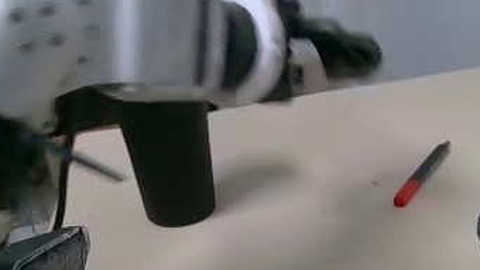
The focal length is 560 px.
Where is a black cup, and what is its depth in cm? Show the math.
Location: (187, 202)
Edge pixels: (133, 166), (210, 159)
Span in pixels = √((210 − 133)² + (166 − 159)²) = 77 px
Actual span ≈ 6.4 cm
Distance = focal length × actual span ÷ span in pixels = 560 × 6.4 ÷ 77 = 46.5 cm
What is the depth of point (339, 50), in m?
0.35
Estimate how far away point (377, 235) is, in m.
0.41
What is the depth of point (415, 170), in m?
0.50
